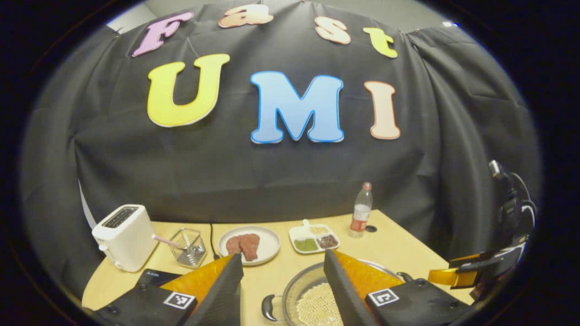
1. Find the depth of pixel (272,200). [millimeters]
701
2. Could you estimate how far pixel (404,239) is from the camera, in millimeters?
524
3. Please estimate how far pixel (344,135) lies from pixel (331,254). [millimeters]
644
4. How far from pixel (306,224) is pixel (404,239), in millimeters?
422
